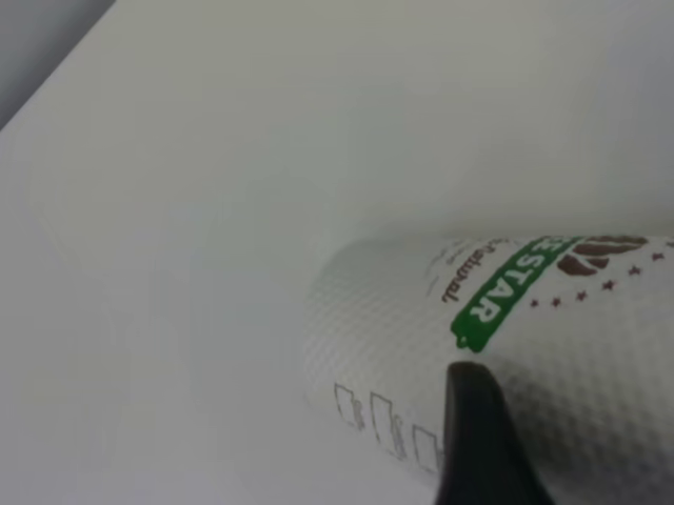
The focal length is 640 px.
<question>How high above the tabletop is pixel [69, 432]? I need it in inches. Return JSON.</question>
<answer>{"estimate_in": 0.0}</answer>
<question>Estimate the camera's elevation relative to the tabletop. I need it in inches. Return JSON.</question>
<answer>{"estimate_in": 8.2}</answer>
